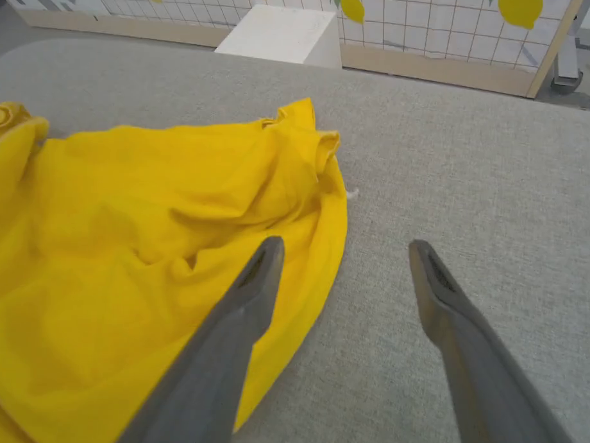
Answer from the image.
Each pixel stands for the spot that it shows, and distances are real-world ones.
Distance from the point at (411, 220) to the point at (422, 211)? Best guess: 1.0cm.
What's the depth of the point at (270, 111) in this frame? About 25.7cm from the camera.
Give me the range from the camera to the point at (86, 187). Depth: 22.9cm.
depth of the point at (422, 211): Roughly 18.1cm.
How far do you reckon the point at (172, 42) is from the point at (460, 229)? roughly 111.9cm
